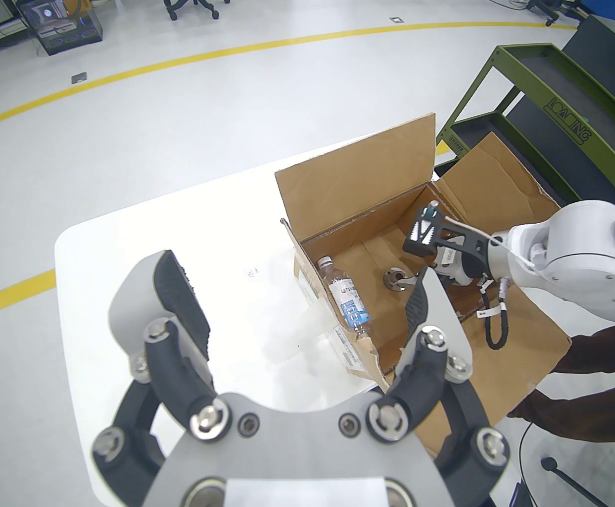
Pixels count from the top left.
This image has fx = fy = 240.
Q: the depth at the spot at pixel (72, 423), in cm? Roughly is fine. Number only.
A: 82
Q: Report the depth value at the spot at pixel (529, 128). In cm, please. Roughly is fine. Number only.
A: 117
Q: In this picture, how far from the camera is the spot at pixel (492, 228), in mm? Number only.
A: 413
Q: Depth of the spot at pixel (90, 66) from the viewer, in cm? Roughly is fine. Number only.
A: 161
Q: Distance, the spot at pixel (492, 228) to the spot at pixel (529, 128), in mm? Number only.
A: 1272
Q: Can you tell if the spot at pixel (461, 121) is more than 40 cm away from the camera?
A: Yes.
